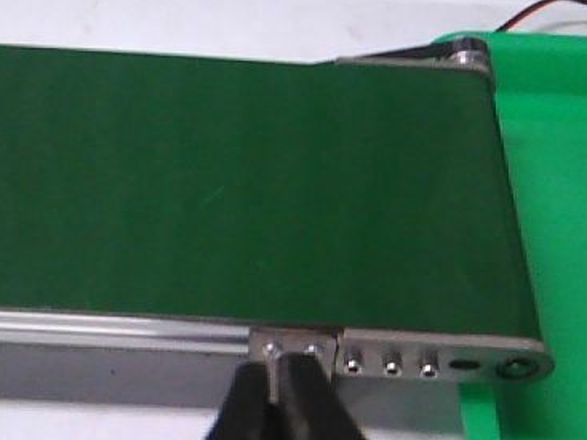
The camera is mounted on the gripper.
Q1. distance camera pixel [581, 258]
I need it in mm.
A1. The camera is 406 mm from pixel [581, 258].

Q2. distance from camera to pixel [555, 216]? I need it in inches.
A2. Depth: 17 in.

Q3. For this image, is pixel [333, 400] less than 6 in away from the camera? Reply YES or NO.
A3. YES

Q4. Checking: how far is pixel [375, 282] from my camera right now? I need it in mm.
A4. About 309 mm.

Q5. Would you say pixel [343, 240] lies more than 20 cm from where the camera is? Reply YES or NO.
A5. YES

